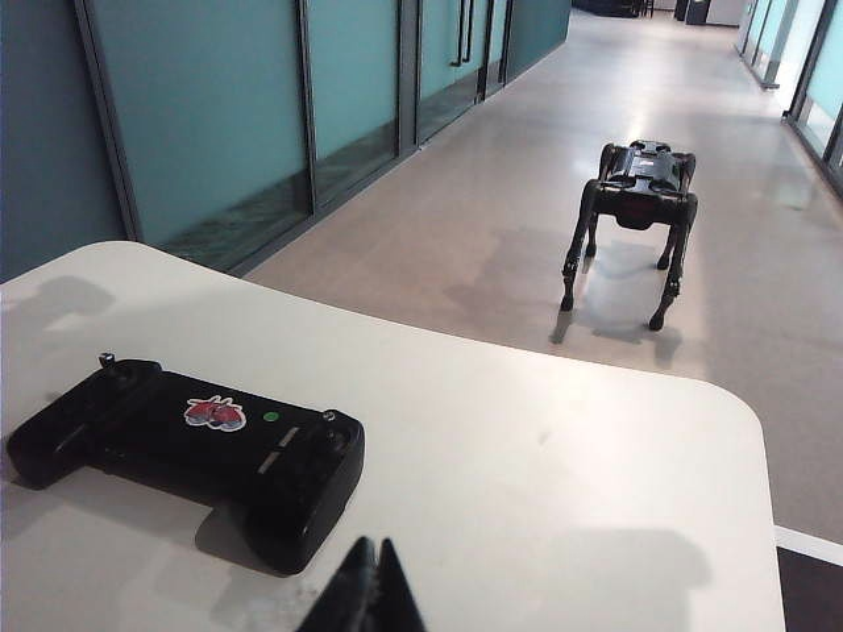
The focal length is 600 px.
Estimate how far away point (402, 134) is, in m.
3.304
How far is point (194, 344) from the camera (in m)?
0.547
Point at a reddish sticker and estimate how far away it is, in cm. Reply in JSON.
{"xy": [217, 414], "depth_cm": 42.7}
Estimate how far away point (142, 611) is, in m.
0.331
